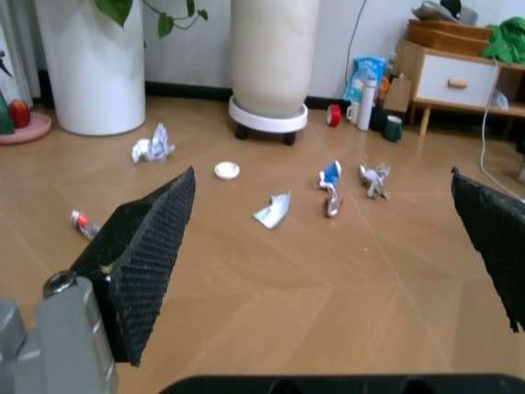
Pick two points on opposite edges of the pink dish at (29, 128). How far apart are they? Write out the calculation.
Actual size ~ 17.4 cm
Edge pixels: (10, 143), (47, 116)
Size in pixels = sqrt((47 - 10)**2 + (143 - 116)**2) = 46 px
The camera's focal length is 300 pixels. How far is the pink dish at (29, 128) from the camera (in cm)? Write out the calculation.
Distance = focal length * actual size / size in pixels = 300 * 17.4 / 46 = 113.5 cm
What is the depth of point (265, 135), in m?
1.47
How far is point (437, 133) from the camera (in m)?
1.89
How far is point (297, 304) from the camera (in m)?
0.71
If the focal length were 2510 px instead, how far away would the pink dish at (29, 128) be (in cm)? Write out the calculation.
Distance = focal length * actual size / size in pixels = 2510 * 17.4 / 46 = 949.4 cm
